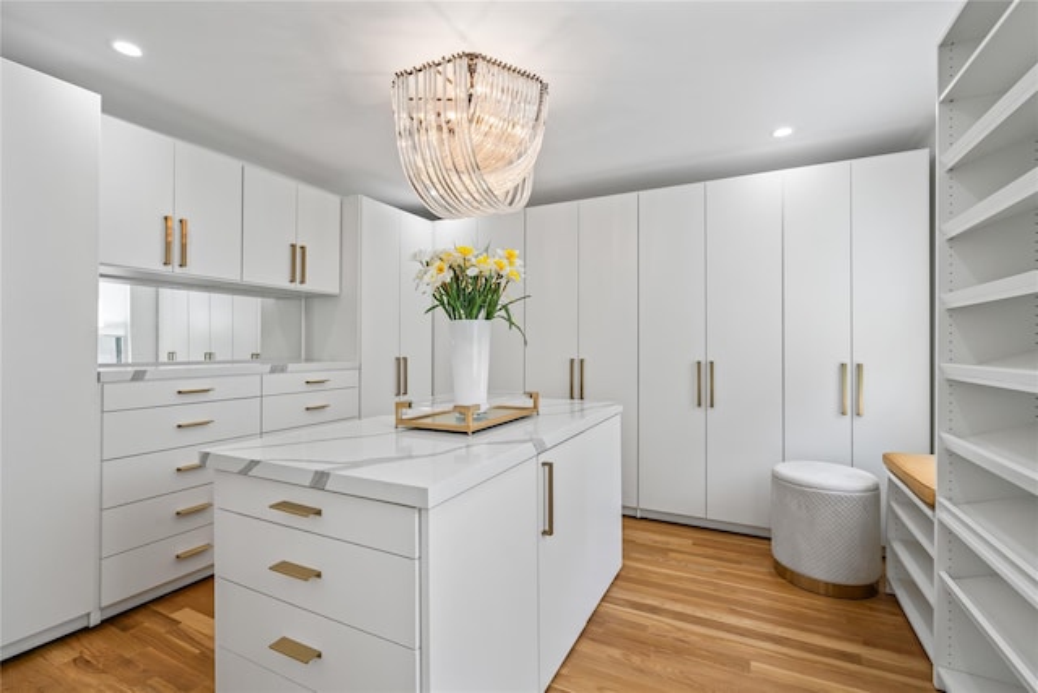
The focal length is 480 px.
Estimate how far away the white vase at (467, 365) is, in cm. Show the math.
Edges: (479, 319), (479, 410)
Actual size ≈ 31.9 cm
Size in the image = 410 − 319 = 91 px
Distance from the camera = focal length × actual size / size in the image = 480 × 31.9 / 91 = 168.3 cm
